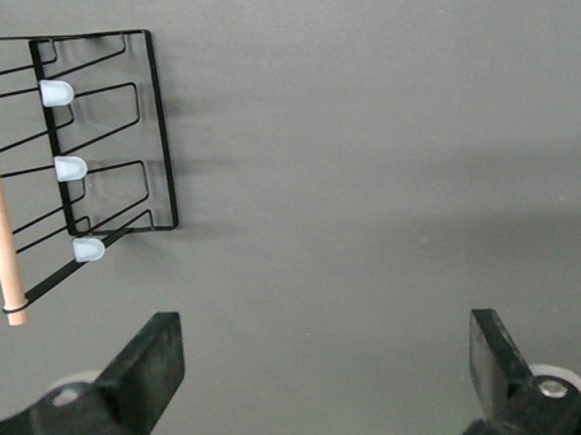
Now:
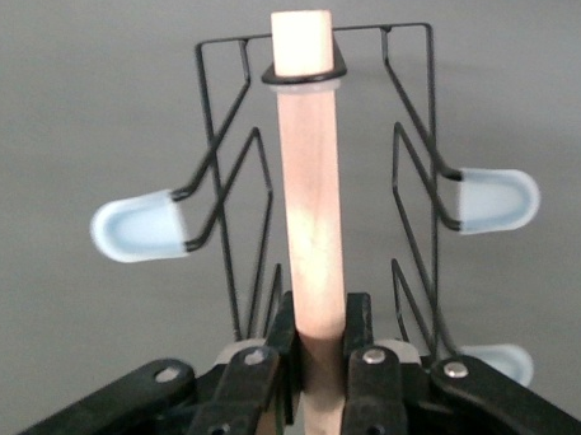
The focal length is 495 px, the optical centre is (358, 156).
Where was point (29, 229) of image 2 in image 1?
[239, 213]
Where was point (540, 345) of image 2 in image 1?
out of view
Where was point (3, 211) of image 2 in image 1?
[217, 202]
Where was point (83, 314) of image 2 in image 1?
[290, 281]
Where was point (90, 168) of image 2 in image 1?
[281, 150]
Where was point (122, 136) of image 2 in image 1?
[303, 117]
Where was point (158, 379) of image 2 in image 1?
on the gripper
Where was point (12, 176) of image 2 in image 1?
[220, 170]
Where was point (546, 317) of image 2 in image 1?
out of view
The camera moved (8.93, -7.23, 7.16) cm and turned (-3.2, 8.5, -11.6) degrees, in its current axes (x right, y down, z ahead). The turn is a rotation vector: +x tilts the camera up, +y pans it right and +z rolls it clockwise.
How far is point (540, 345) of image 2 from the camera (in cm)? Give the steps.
Match in image 1: out of view, so can't triangulate
Estimated depth ~ 51.9 cm
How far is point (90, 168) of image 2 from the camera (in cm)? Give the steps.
Match in image 1: (281, 150)
Lens distortion: small
Corrected for the turn = (281, 150) rotated by (3.2, -8.5, 11.6) degrees = (209, 98)
Parallax in x = 209 - 90 = 119 px
Pixels from centre = 209 - 358 = -149 px
Depth = (focal length * move right - pixels from centre * move ahead) / parallax = (495 * 8.93 - (-149) * 7.16) / 119 = (4420.35 - (-1066.84)) / 119 = 5487.19 / 119 = 46.1 cm
